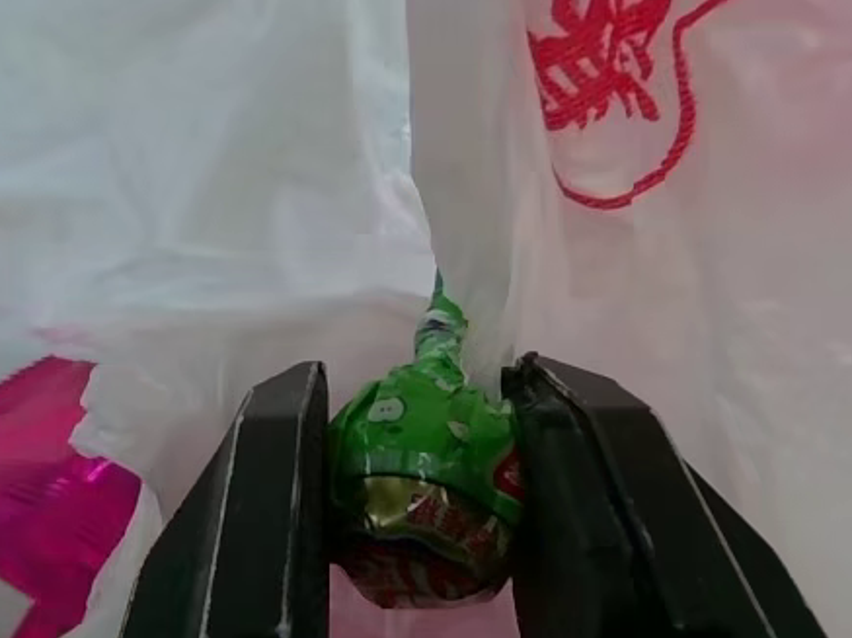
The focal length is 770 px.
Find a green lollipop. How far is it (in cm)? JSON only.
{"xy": [420, 482], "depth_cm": 7.6}
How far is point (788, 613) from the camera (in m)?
0.065
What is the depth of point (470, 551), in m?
0.077
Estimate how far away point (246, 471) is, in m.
0.069
